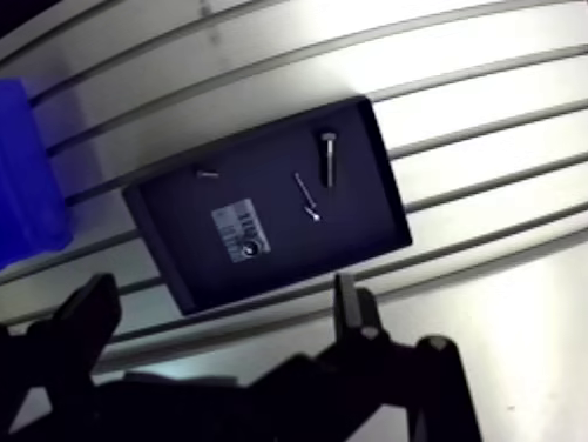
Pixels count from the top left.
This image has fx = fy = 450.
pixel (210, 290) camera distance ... 40.2 centimeters
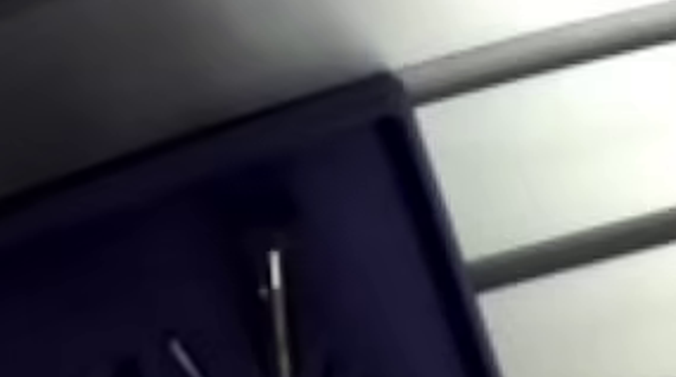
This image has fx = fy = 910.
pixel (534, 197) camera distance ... 21.1 centimeters
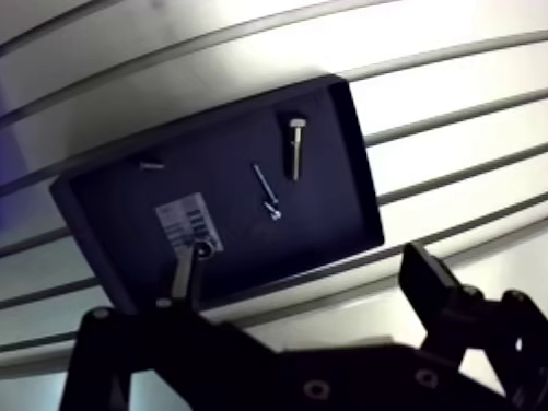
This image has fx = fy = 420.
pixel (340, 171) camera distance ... 30.2 centimeters
